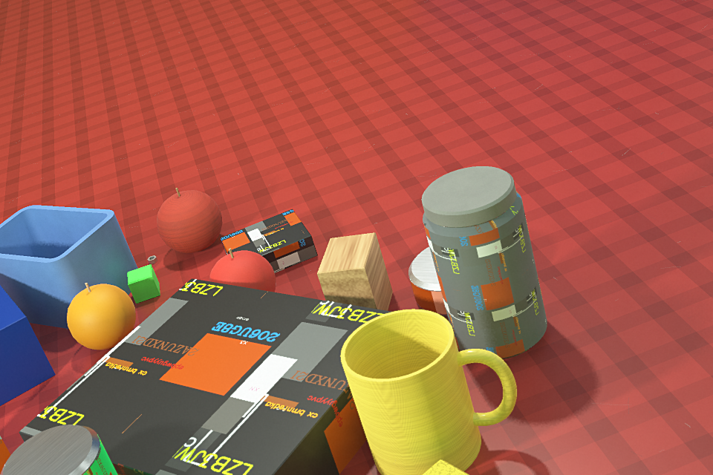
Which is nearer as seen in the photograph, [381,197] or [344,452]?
[344,452]

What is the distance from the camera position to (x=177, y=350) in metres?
0.923

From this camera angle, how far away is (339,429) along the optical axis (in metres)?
0.813

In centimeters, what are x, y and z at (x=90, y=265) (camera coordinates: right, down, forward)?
(-27.7, 2.9, 110.3)

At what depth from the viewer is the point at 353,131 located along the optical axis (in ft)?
4.485

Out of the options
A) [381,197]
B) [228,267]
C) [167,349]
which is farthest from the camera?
[381,197]

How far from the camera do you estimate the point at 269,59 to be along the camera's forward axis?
5.545 feet

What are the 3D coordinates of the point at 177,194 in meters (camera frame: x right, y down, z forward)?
(-0.201, -0.049, 1.181)

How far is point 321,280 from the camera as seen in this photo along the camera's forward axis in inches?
37.56

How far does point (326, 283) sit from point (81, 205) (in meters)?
0.556

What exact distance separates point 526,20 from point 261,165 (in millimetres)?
476

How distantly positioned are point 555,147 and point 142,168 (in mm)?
574

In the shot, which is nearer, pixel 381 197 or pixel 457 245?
pixel 457 245

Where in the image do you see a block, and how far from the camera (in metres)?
[355,272], 0.942 metres

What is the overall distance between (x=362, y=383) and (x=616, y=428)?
0.197 m

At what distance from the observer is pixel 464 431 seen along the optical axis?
30.66 inches

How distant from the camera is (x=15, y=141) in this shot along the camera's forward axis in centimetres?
167.0

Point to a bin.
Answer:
(67, 272)

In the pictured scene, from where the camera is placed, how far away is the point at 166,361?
0.912 meters
